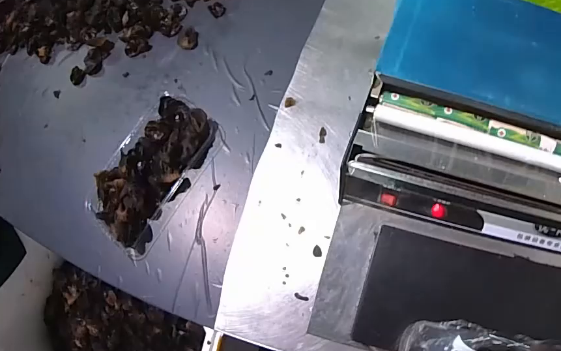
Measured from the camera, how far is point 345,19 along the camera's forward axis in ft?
2.050

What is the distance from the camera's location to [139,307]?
92.2cm

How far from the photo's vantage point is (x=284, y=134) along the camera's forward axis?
58.2cm

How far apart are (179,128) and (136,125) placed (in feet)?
0.311

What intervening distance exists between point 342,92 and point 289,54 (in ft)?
0.372

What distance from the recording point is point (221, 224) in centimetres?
55.4

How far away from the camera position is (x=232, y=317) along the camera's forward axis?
1.691 ft

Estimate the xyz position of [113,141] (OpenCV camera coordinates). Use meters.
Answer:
(-0.290, -0.050, 0.639)

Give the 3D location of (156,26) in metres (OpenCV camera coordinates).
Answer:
(-0.249, -0.263, 0.693)

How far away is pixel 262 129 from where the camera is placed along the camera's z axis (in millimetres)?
592

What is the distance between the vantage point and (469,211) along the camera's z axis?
14.87 inches

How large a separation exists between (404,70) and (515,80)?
0.122 metres

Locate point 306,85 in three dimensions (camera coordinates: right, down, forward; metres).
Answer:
(0.036, -0.135, 0.600)

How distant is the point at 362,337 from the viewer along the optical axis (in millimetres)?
379

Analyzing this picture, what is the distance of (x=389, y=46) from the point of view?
40.6 cm
